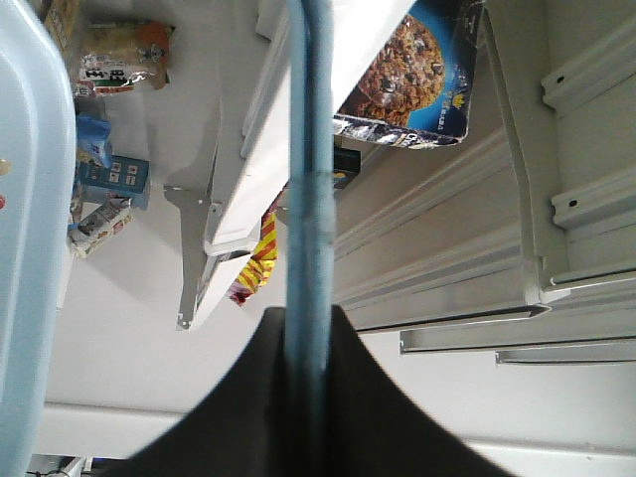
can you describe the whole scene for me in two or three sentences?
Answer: the view is tilted and shows pale shelving with several empty-looking shelves and a few colourful packages, including a dark blue one with a picture of brown food on it. a blurry light blue strip runs down the middle close to the camera, with another pale blue surface at the left edge. there's a dark, out-of-focus shape at the bottom.
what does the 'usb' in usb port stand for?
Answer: universal serial bus
When you look at this picture and think about how far things are from the camera, which would you say is nearer, the point at 172,293 or the point at pixel 310,179?
Answer: the point at pixel 310,179
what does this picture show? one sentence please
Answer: a tilted close-up of mostly bare pale shelves with some packaged goods, partly blocked by a blurry light blue object in front of the camera.
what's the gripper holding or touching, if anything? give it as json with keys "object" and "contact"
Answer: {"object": "blurry light blue strip, possibly the rim of something", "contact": "seems likely, but too blurry to be sure"}
